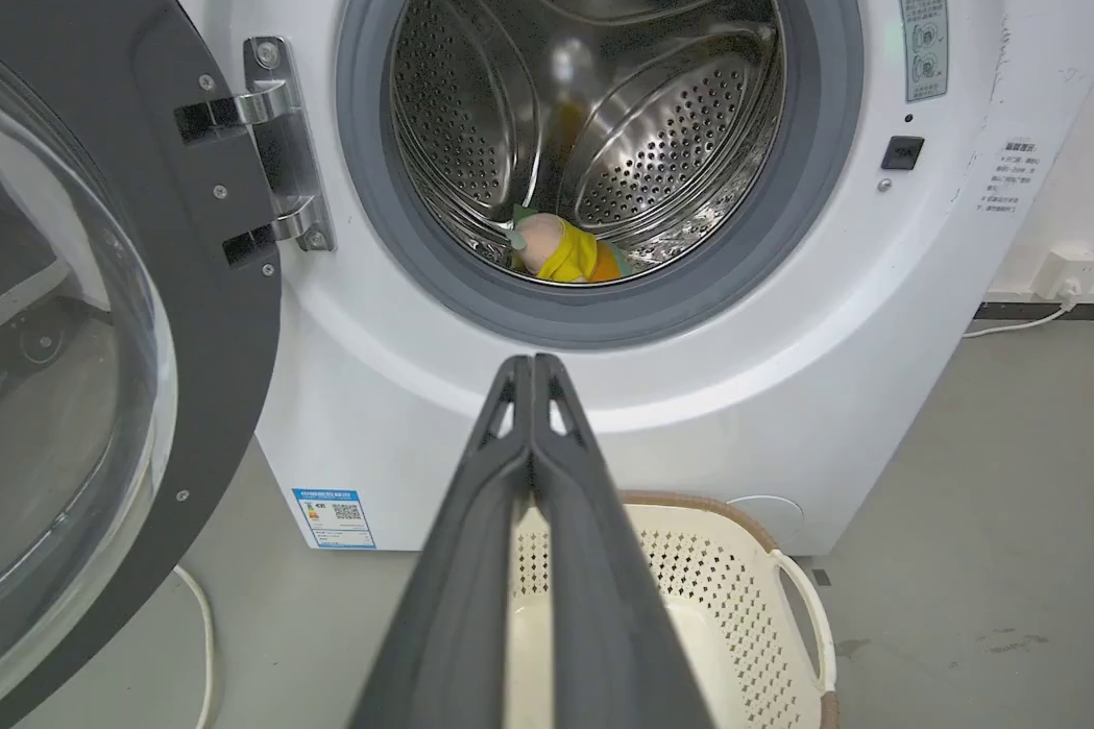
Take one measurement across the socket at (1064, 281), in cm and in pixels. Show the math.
Real size ≈ 10.7 cm
Edge pixels: (1054, 300), (1082, 248)
Size in the image = √((1082 - 1054)² + (300 - 248)²) = 59 px
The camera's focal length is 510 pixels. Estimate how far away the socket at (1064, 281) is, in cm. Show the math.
Distance = focal length × real size / size in the image = 510 × 10.7 / 59 = 92.5 cm
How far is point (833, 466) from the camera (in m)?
0.49
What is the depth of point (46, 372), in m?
0.26
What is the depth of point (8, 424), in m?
0.26
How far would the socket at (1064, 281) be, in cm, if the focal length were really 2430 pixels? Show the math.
Distance = focal length × real size / size in the image = 2430 × 10.7 / 59 = 440.7 cm
